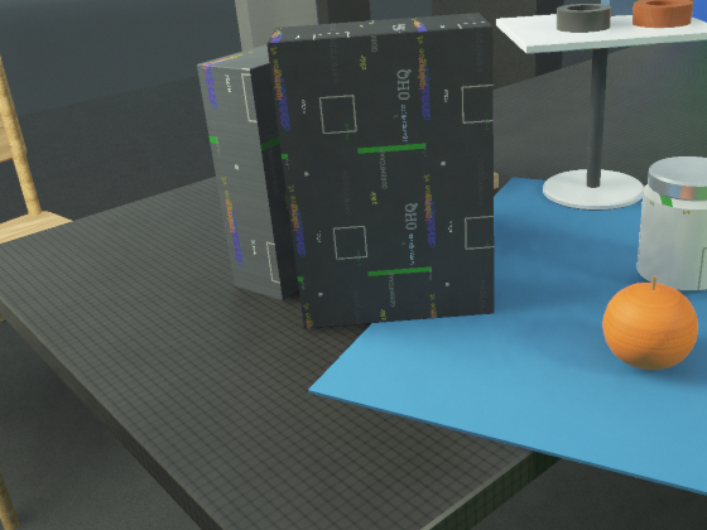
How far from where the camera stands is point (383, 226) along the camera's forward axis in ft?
1.940

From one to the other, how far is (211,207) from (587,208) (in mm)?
420

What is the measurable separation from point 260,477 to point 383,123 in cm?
25.7

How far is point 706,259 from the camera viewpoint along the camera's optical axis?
1.992 feet

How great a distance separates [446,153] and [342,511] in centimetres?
26.3

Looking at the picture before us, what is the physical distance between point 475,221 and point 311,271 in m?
0.133

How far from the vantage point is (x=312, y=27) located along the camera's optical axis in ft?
1.881

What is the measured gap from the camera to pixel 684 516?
4.730ft

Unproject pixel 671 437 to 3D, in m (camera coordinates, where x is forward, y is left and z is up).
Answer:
(0.474, -0.197, -0.107)

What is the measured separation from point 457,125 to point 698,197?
200mm

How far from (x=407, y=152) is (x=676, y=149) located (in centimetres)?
53.2

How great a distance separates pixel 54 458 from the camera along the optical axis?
177.5 centimetres

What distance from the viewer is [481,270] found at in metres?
0.608

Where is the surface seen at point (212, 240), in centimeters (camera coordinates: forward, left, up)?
(81.4, 14.6, 2.6)

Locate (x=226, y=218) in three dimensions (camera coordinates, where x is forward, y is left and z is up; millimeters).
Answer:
(682, 111, 40)

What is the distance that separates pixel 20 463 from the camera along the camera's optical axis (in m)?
1.770

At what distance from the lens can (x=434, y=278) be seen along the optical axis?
0.611 m

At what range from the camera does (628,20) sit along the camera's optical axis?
0.765 meters
